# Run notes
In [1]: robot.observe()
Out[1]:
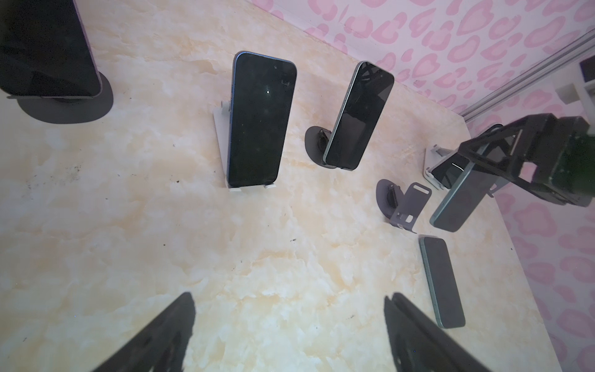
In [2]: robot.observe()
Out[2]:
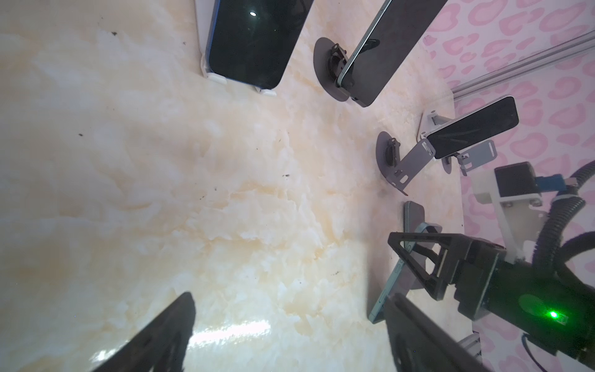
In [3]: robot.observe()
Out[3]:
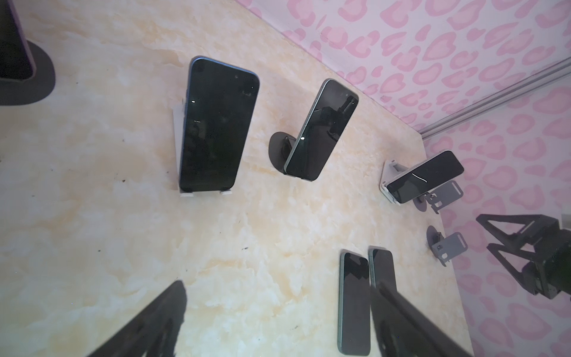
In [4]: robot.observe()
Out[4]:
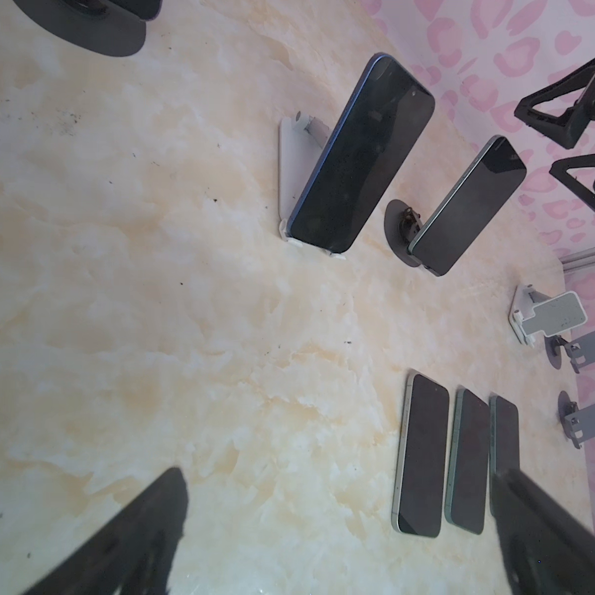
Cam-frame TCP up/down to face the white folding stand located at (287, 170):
up
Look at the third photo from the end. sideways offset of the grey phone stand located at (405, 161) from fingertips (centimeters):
right 18.3
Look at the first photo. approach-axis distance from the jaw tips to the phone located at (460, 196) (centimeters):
20.2
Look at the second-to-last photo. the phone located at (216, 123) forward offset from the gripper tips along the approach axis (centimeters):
15.9
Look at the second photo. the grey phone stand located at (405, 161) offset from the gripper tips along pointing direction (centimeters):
23.9
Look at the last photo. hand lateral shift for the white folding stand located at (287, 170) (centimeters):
left 4.5
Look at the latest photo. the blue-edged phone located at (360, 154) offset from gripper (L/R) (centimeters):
right 2.0
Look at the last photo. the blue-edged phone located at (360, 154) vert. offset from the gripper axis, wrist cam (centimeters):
up 6.4
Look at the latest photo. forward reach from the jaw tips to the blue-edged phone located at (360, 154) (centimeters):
22.5
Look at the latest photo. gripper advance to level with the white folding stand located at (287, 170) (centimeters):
27.6
